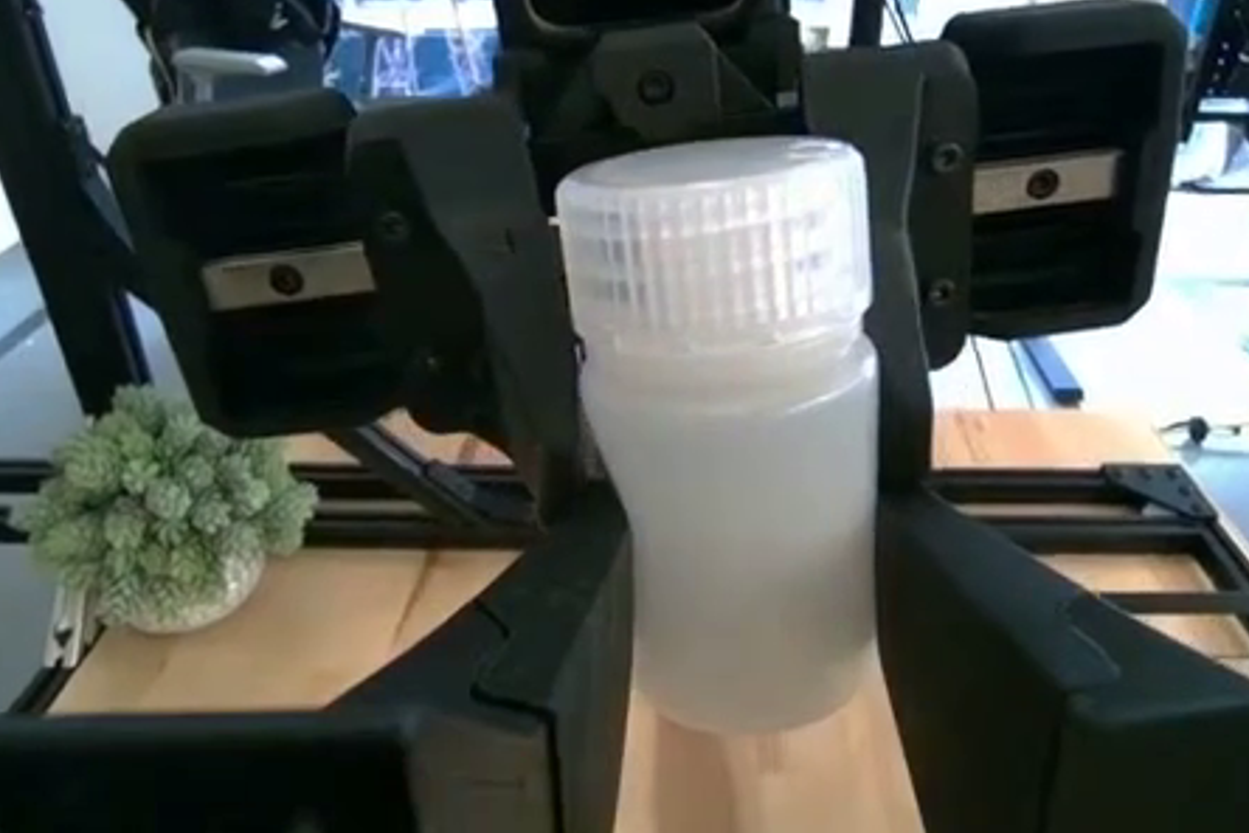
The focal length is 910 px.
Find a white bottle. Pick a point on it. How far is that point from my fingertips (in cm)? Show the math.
Where the fingertips would meet: pixel (758, 518), depth: about 10.9 cm
White bottle: pixel (715, 226), depth: about 8.5 cm
Forward = object depth - fingertip depth = 8.5 - 10.9 = -2.4 cm
Right of the fingertips: about -0.6 cm
Down from the fingertips: about -3.1 cm
Straight-line distance = sqrt(forward^2 + right^2 + down^2) = sqrt((-2.4)^2 + (-0.6)^2 + (-3.1)^2) = 4.0 cm
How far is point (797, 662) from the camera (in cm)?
9.9
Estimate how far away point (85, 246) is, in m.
0.517
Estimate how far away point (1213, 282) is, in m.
2.926
